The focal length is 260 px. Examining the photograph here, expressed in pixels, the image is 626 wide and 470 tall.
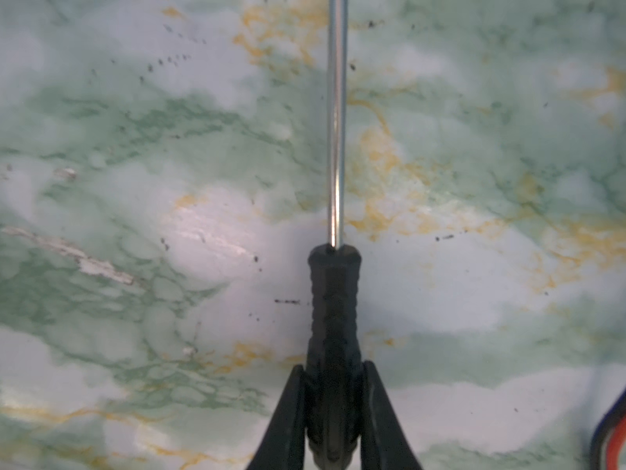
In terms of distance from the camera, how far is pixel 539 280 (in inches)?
3.65

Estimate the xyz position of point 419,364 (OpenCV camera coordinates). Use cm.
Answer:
(4.3, 4.8, 10.4)

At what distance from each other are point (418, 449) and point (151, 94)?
164mm

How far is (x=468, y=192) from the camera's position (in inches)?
3.36

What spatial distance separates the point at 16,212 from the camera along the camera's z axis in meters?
0.093

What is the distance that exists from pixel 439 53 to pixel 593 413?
15.1 cm

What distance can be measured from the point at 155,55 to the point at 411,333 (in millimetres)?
122

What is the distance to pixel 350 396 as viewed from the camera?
0.078 metres

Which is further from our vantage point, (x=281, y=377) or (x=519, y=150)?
(x=281, y=377)

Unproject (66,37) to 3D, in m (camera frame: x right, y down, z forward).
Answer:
(-0.071, -0.054, 0.078)

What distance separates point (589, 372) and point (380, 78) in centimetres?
13.6

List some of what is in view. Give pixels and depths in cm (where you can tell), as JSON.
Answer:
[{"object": "screwdriver", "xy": [333, 317]}, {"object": "tabletop", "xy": [94, 122], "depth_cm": 8.4}]

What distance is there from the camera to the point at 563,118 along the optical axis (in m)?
0.078

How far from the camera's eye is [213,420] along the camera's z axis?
0.376 feet

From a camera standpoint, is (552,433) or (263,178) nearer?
(263,178)

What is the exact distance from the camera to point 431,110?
7.9 centimetres

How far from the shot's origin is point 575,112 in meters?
0.078

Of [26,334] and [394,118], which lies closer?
[394,118]
